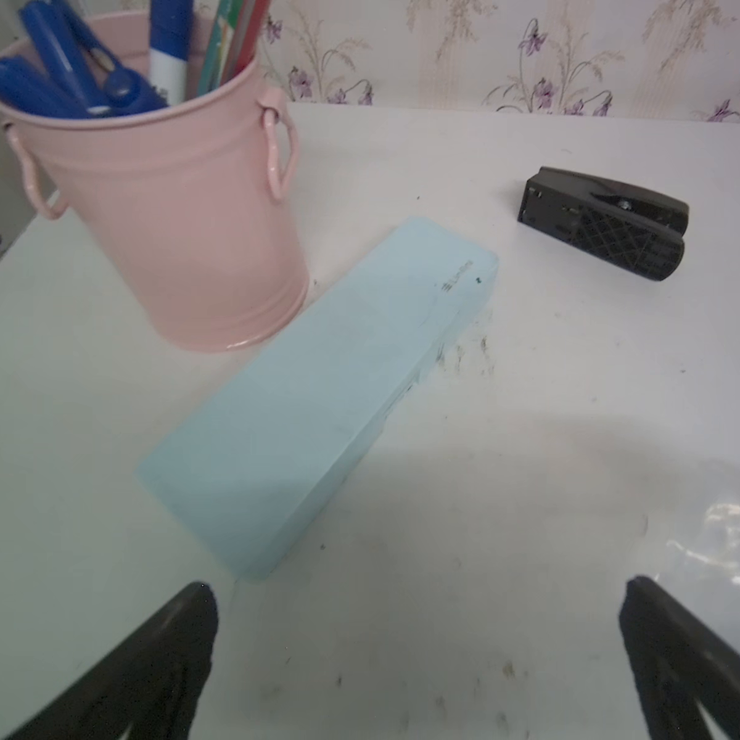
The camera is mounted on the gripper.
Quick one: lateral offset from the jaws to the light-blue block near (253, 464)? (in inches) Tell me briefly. About 2.8 inches to the left.
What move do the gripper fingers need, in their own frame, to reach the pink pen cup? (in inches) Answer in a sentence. Go 3.5 inches to the left, 3.0 inches up and 3.9 inches forward.
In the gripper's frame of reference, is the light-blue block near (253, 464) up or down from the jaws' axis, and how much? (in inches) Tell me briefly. Shift 0.9 inches down.
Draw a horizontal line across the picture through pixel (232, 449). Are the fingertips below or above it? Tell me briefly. In the picture, the fingertips are below pixel (232, 449).
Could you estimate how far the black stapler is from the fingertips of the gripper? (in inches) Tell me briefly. roughly 9.5 inches
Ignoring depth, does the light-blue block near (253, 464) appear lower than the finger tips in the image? No.
